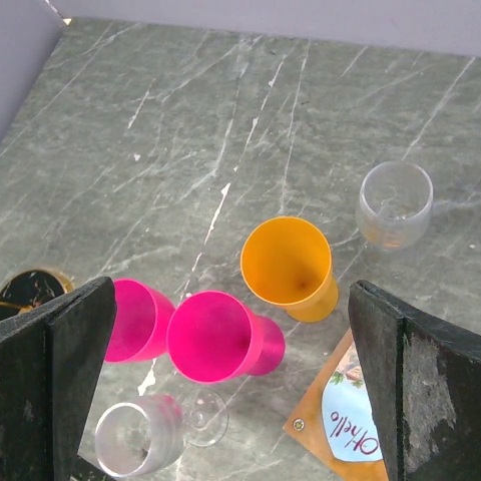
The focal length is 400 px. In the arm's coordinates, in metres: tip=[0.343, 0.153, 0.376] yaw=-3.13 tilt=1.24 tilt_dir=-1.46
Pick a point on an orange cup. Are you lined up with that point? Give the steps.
Orange cup: pixel (287, 266)
Spot straight below the gripper: (332, 347)
Error right in the image ≈ -0.035 m
Error up in the image ≈ 0.082 m
Image right, in the arm's axes = (cos(yaw), sin(yaw)) = (cos(-3.13), sin(-3.13)) = (-1.000, -0.012)
Image up, in the arm's axes = (-sin(yaw), cos(yaw)) = (0.012, -1.000)
Move = error right × image right + error up × image up = -0.035 × (-1.000, -0.012) + 0.082 × (0.012, -1.000) = (0.036, -0.082) m
Target = tip + move = (0.343, 0.153) + (0.036, -0.082) = (0.379, 0.071) m
Length of the move = √(0.036² + (-0.082)²) = 0.090 m
Lined up (within 0.02 m)? 0.090 ≥ 0.02, so no
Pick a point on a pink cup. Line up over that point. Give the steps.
Pink cup: pixel (217, 341)
Spot straight below the gripper: (332, 347)
Error right in the image ≈ -0.115 m
Error up in the image ≈ 0.003 m
Image right, in the arm's axes = (cos(yaw), sin(yaw)) = (cos(-3.13), sin(-3.13)) = (-1.000, -0.012)
Image up, in the arm's axes = (-sin(yaw), cos(yaw)) = (0.012, -1.000)
Move = error right × image right + error up × image up = -0.115 × (-1.000, -0.012) + 0.003 × (0.012, -1.000) = (0.115, -0.002) m
Target = tip + move = (0.343, 0.153) + (0.115, -0.002) = (0.458, 0.151) m
Length of the move = √(0.115² + (-0.002)²) = 0.115 m
Lined up before moving (within 0.02 m)? 0.115 ≥ 0.02, so no
